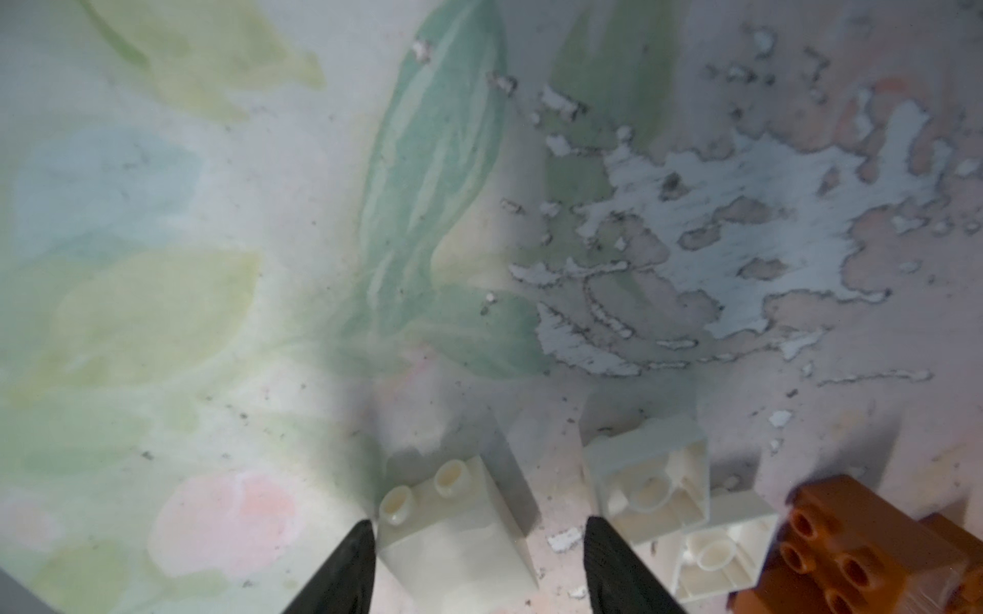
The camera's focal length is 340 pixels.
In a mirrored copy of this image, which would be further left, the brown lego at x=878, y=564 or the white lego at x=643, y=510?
The brown lego.
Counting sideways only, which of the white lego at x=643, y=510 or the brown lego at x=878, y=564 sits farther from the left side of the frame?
The brown lego.
